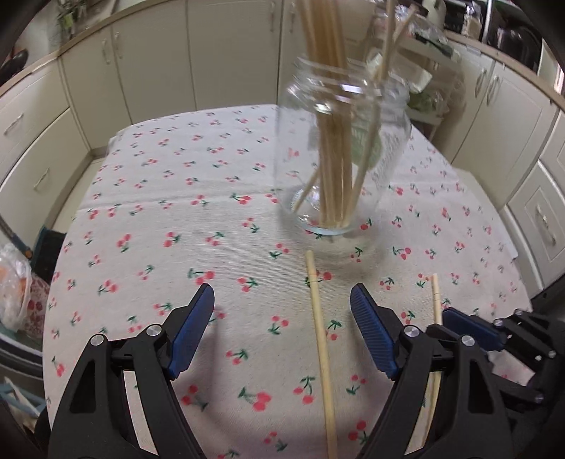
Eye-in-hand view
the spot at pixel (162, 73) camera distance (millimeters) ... 658
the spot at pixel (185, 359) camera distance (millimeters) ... 66
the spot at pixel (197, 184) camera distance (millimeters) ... 193
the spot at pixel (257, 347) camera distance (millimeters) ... 115
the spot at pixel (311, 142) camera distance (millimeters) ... 123
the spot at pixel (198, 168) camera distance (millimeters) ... 207
